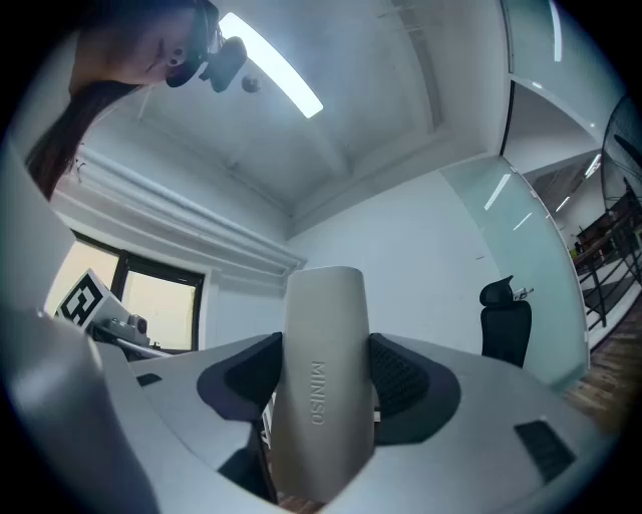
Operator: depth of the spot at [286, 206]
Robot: Roughly 3.26 m
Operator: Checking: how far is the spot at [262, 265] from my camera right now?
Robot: Roughly 2.31 m
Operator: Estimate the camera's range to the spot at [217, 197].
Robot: Roughly 1.96 m
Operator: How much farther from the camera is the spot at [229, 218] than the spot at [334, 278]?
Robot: Roughly 1.94 m
